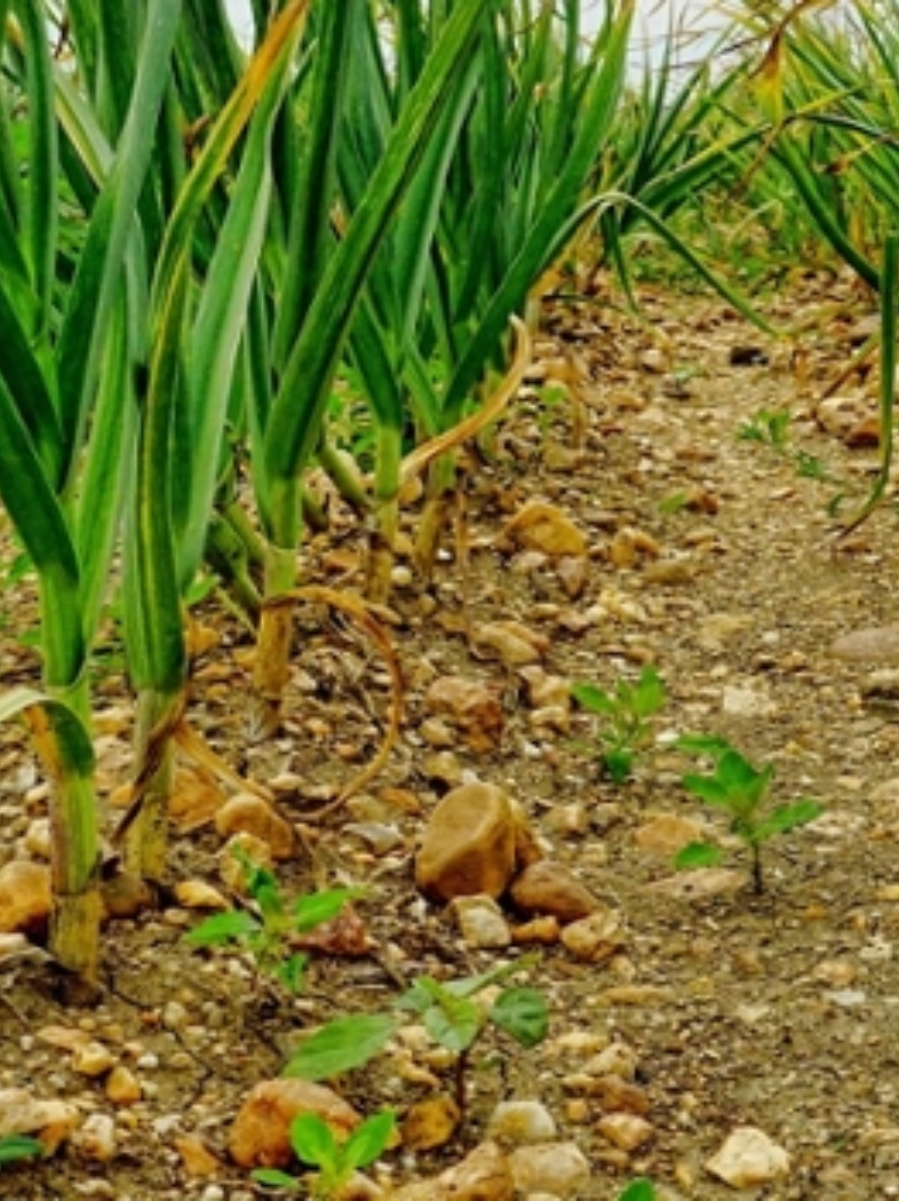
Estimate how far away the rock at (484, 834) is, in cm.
149.2
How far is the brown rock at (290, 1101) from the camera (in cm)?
113.6
